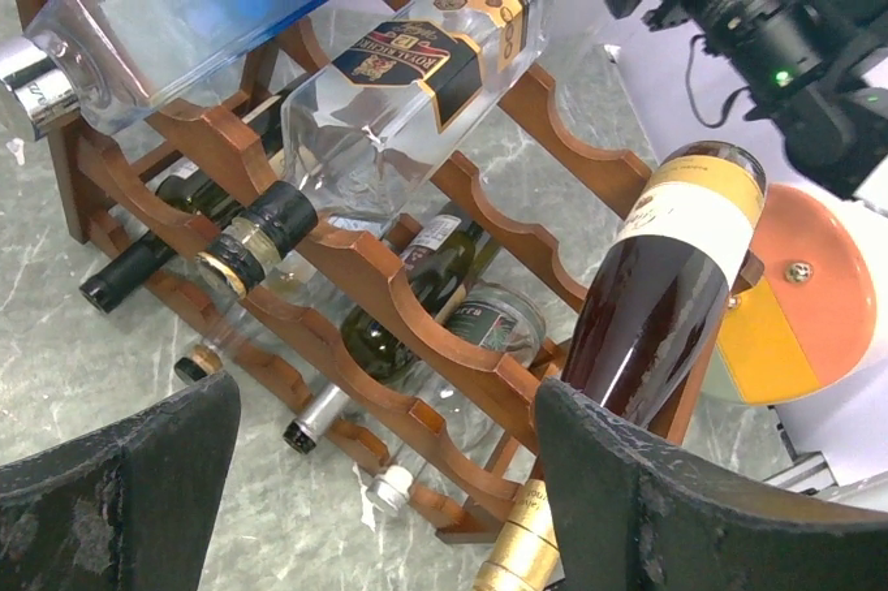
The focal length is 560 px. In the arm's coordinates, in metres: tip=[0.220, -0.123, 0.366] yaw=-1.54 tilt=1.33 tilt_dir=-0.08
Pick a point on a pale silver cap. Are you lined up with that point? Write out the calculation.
Pale silver cap: at (17, 78)
Where the gripper would land, going straight down: (215, 503)
Error right in the image ~ -0.124 m
Error up in the image ~ 0.118 m
Image right, in the arm's axes = (cos(yaw), sin(yaw)) = (cos(-1.54), sin(-1.54)) = (0.031, -1.000)
Image up, in the arm's axes = (-sin(yaw), cos(yaw)) = (1.000, 0.031)
Move = error right * image right + error up * image up = -0.124 * (0.031, -1.000) + 0.118 * (1.000, 0.031) = (0.114, 0.128) m
New position = tip + move = (0.220, -0.123) + (0.114, 0.128) = (0.334, 0.005) m
Length of the move = sqrt(0.114**2 + 0.128**2) = 0.171 m
Lined up (within 0.02 m)? 0.171 >= 0.02, so no
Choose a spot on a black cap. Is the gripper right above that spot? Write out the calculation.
Black cap: at (297, 439)
Where the gripper would land, going straight down: (215, 503)
Error right in the image ~ 0.052 m
Error up in the image ~ 0.049 m
Image right, in the arm's axes = (cos(yaw), sin(yaw)) = (cos(-1.54), sin(-1.54)) = (0.031, -1.000)
Image up, in the arm's axes = (-sin(yaw), cos(yaw)) = (1.000, 0.031)
Move = error right * image right + error up * image up = 0.052 * (0.031, -1.000) + 0.049 * (1.000, 0.031) = (0.051, -0.050) m
New position = tip + move = (0.220, -0.123) + (0.051, -0.050) = (0.271, -0.173) m
Length of the move = sqrt(0.051**2 + (-0.050)**2) = 0.071 m
Lined up (within 0.02 m)? 0.071 >= 0.02, so no
